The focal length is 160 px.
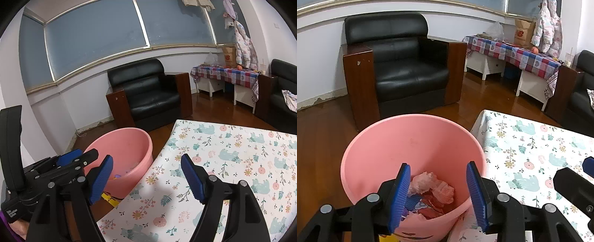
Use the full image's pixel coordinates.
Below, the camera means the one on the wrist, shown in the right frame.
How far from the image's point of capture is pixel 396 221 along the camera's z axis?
0.072 m

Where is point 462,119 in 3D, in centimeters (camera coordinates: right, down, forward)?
(12.6, -0.9, 125.4)

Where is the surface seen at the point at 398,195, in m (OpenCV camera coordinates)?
(-0.026, 0.042, 0.084)

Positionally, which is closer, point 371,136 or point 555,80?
point 371,136

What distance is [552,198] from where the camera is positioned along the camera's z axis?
22.0 centimetres

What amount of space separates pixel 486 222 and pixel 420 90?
1.095 m

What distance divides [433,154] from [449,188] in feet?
0.282

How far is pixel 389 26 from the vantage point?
1.223 metres

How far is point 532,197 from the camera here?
0.737ft

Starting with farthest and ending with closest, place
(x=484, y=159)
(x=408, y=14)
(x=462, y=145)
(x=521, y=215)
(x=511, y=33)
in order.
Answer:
(x=511, y=33) → (x=408, y=14) → (x=462, y=145) → (x=484, y=159) → (x=521, y=215)

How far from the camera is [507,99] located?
164.4cm

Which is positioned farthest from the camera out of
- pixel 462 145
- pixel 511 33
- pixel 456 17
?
pixel 511 33

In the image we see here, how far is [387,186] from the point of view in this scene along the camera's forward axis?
90 mm

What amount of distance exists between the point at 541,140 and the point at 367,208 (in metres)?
0.388

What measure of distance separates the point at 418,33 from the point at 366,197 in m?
1.600

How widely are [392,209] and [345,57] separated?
917mm

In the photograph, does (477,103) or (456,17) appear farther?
(456,17)

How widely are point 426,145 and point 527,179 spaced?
218 mm

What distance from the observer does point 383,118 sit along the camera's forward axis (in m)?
1.078

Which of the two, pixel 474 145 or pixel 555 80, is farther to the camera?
pixel 555 80

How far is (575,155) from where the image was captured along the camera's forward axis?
0.307 m

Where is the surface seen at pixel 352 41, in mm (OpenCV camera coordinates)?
(-753, -660, 1080)

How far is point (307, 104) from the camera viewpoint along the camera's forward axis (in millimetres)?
1226
